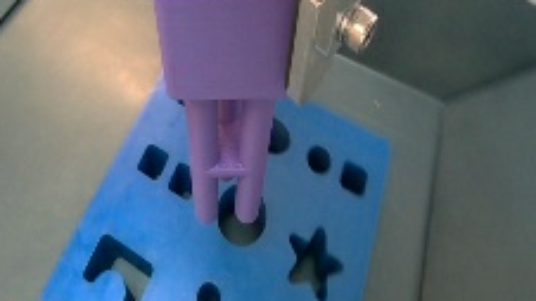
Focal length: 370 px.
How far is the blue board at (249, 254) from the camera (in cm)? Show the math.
Actual size ≈ 23.7 cm
Endpoints: (81, 222), (365, 277)
Size in pixels = √((365 − 81)² + (277 − 222)²) = 289 px
Depth = focal length × actual size ÷ size in pixels = 370 × 23.7 ÷ 289 = 30.3 cm
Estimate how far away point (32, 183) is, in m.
0.38
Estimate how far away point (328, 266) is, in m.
0.32
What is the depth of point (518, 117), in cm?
31.3
